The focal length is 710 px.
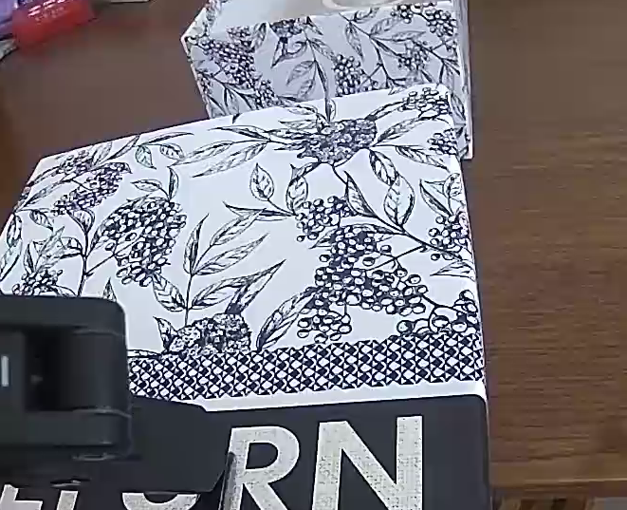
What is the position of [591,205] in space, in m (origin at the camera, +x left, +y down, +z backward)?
(-0.143, -0.029, -0.347)

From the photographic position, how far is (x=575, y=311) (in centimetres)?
30.0

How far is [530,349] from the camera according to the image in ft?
0.956

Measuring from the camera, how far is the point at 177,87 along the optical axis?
0.583 m

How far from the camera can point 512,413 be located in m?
0.270

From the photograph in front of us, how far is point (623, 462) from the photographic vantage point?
24.0 centimetres

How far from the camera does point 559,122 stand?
408 millimetres

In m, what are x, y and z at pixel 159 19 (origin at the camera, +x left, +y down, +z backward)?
(0.164, -0.264, -0.742)

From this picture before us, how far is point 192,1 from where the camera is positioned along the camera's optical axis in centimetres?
76.3

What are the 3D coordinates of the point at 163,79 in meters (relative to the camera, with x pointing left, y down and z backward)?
(0.129, -0.157, -0.604)

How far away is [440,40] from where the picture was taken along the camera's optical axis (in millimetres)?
333

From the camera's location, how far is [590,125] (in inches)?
15.70
